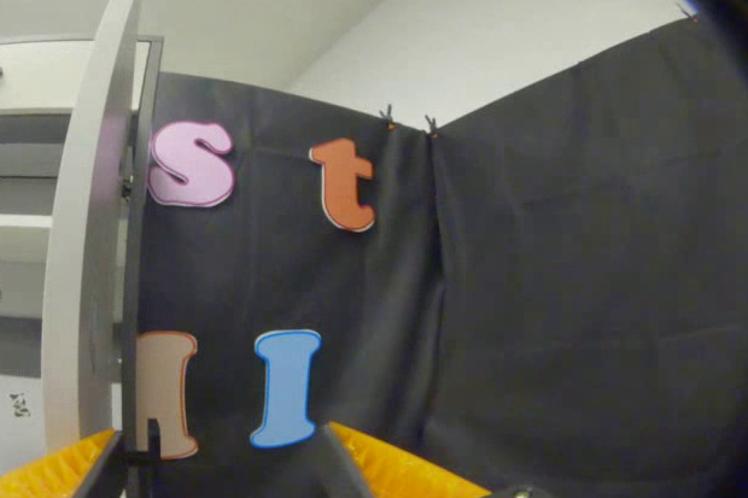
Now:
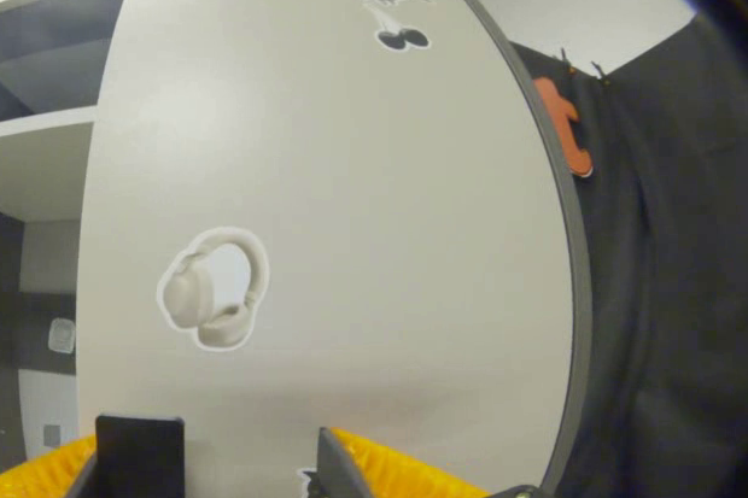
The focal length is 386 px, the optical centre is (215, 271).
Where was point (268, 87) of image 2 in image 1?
out of view
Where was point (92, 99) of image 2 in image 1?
out of view
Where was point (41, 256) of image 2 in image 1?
out of view
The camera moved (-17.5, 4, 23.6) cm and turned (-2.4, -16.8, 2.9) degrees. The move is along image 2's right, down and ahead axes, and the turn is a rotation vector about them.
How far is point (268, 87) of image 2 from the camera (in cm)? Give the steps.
In image 1: out of view, so can't triangulate
Depth ≈ 17.9 cm
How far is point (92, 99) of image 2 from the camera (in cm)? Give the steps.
In image 1: out of view, so can't triangulate
Depth ≈ 45.2 cm
